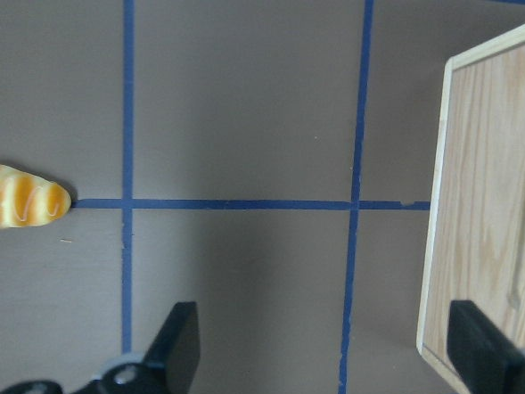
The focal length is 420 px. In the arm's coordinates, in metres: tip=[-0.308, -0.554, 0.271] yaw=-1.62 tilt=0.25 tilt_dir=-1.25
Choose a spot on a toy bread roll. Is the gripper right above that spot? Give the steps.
Toy bread roll: pixel (32, 201)
Where the gripper would land: (250, 224)
Error right in the image: about -0.183 m
Error up in the image: about 0.030 m
Image right, in the arm's axes = (cos(yaw), sin(yaw)) = (cos(-1.62), sin(-1.62)) = (-0.049, -0.999)
Image up, in the arm's axes = (-sin(yaw), cos(yaw)) = (0.999, -0.049)
Move = error right * image right + error up * image up = -0.183 * (-0.049, -0.999) + 0.030 * (0.999, -0.049) = (0.039, 0.181) m
New position = tip + move = (-0.308, -0.554) + (0.039, 0.181) = (-0.269, -0.373) m
Distance to move = sqrt(0.039^2 + 0.181^2) = 0.185 m
Lined up (within 0.02 m)? 0.185 >= 0.02, so no
